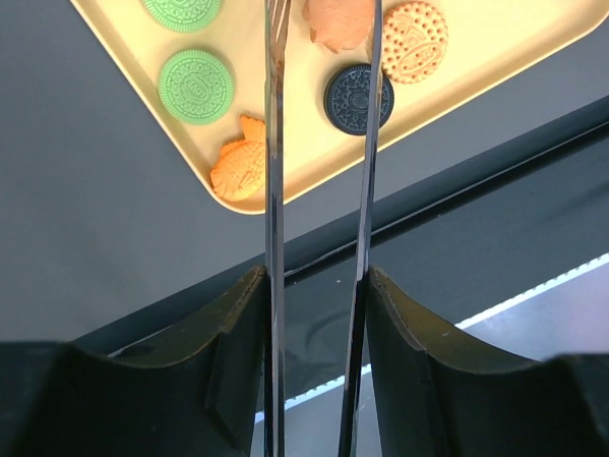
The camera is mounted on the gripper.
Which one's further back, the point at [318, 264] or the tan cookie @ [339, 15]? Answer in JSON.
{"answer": "point at [318, 264]"}
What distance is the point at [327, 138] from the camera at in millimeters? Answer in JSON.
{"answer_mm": 277}
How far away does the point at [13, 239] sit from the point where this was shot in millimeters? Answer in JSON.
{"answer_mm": 278}
